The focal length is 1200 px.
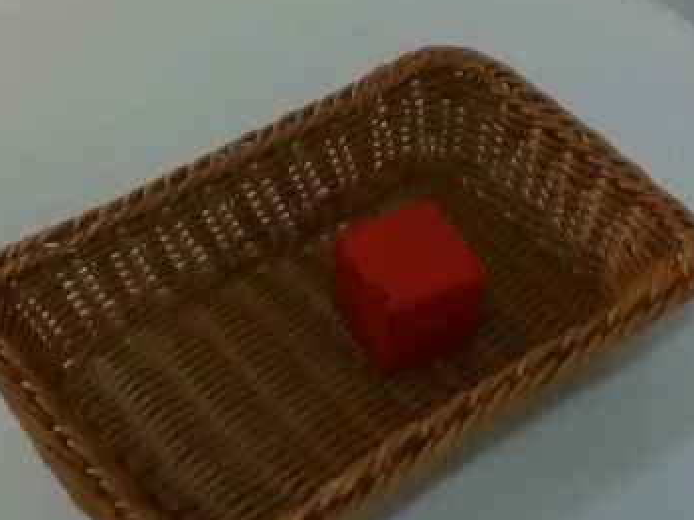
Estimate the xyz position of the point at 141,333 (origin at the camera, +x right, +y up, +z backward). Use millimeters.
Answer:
(-95, -34, -554)

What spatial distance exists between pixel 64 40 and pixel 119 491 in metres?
0.36

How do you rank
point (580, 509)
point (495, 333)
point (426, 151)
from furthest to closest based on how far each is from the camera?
point (426, 151)
point (495, 333)
point (580, 509)

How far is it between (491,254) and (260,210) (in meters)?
0.12

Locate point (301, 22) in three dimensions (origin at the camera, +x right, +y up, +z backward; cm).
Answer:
(-2.8, 14.1, -73.7)

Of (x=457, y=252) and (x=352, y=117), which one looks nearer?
(x=457, y=252)

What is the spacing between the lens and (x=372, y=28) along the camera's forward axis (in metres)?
0.74

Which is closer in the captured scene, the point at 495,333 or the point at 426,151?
the point at 495,333

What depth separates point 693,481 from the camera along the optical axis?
52.4 cm

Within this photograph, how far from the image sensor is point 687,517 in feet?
1.68

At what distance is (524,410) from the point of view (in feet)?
1.80

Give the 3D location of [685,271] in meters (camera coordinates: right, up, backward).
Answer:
(0.144, -0.006, -0.525)

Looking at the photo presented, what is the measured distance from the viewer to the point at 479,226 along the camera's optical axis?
608 mm

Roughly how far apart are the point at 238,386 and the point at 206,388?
14 millimetres

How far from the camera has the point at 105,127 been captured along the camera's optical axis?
67.0 centimetres

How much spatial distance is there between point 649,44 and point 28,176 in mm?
365

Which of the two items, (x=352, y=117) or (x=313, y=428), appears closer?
(x=313, y=428)

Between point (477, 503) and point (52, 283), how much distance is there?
0.684 feet

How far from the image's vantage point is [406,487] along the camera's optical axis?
0.52 m

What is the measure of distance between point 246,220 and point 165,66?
171 millimetres

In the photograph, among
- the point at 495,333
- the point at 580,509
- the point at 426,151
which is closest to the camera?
the point at 580,509

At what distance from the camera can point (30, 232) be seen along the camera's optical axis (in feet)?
2.01

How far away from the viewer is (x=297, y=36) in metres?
0.73
